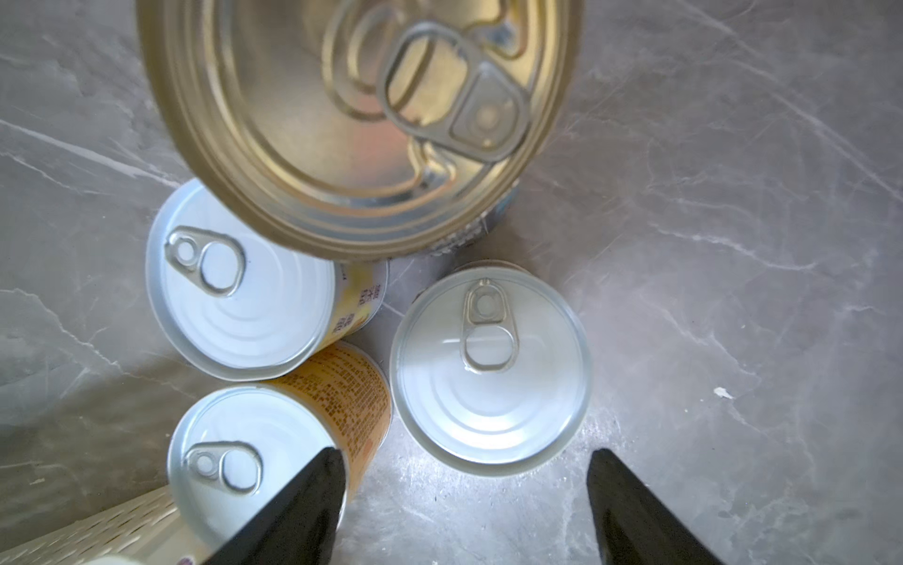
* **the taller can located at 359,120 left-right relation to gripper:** left
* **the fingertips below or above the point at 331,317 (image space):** below
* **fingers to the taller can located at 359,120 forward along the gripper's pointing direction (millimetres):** 13
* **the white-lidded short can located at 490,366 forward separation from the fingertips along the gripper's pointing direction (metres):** 0.034
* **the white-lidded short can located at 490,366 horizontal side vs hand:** right
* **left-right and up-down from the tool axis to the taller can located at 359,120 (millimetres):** 22 left and 87 up
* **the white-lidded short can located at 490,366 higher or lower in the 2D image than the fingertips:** higher
